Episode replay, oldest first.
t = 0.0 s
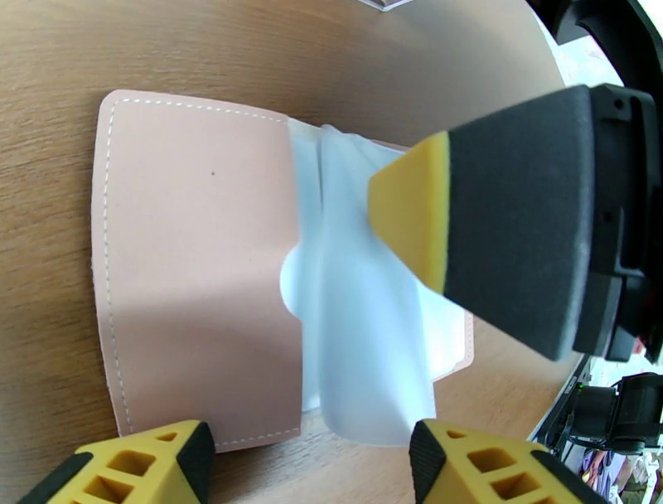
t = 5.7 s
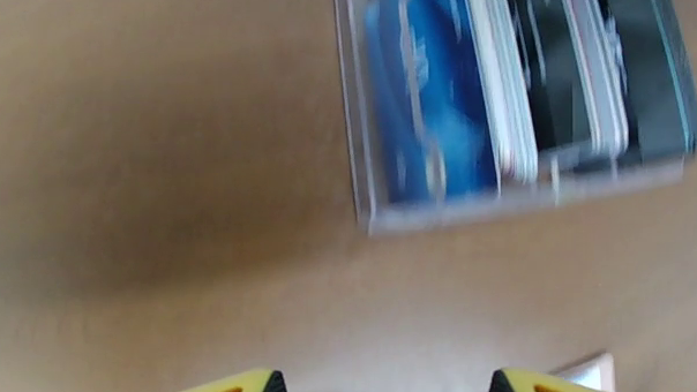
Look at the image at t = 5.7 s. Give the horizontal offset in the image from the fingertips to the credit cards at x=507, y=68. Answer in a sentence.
Compared with the fingertips, the credit cards at x=507, y=68 sits off to the side by 34 millimetres right.

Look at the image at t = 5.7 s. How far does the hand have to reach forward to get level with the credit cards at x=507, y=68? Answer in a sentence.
For the fingertips to be even with the credit cards at x=507, y=68, the arm must advance 88 millimetres.

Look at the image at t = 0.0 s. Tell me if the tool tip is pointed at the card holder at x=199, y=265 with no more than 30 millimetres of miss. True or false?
False

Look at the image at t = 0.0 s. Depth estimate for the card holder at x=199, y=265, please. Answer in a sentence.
The card holder at x=199, y=265 sits 92 millimetres from the camera.

